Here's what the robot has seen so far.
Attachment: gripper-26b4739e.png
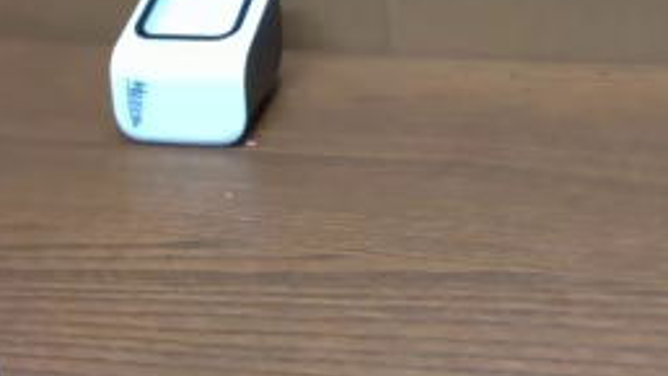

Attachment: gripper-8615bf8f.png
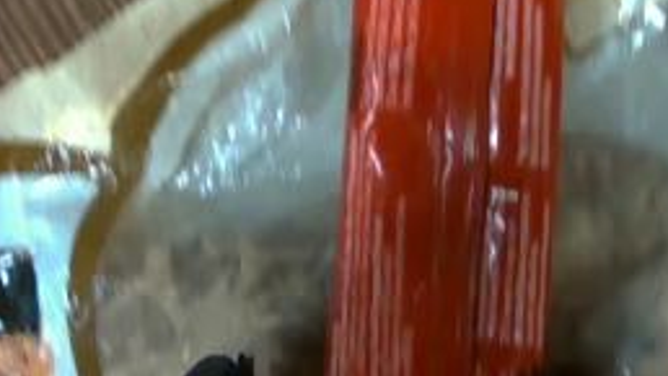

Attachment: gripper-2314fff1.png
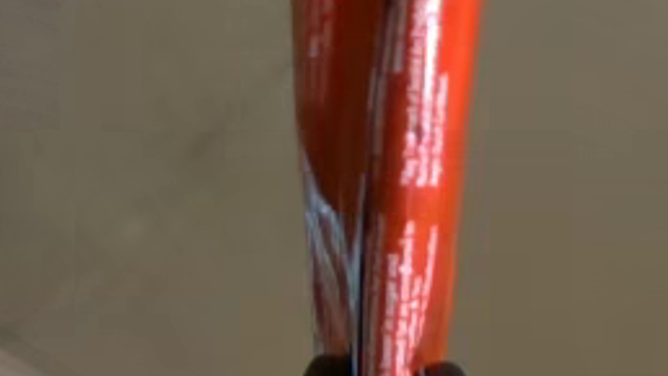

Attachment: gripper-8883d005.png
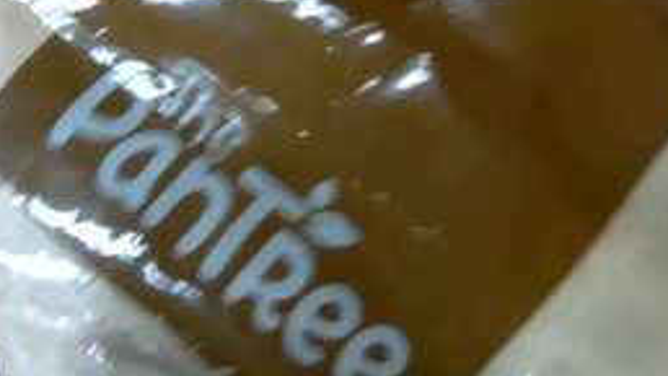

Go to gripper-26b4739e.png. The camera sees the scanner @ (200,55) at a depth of 0.512 m.
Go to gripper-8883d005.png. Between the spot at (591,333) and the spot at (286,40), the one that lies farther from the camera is the spot at (286,40).
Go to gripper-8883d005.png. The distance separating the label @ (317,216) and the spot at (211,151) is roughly 0.021 m.
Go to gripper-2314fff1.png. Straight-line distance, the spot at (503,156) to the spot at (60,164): 0.239 m.
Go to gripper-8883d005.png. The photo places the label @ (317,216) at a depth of 0.128 m.
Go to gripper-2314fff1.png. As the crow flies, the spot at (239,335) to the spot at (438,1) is 0.448 m.
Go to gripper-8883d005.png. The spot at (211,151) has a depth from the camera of 0.135 m.
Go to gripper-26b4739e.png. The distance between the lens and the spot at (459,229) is 0.437 m.
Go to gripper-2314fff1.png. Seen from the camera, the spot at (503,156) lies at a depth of 0.420 m.
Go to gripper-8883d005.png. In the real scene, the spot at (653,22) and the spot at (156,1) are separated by 0.083 m, point to point.
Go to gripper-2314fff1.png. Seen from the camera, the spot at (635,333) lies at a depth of 0.465 m.
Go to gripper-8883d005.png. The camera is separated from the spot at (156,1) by 0.146 m.
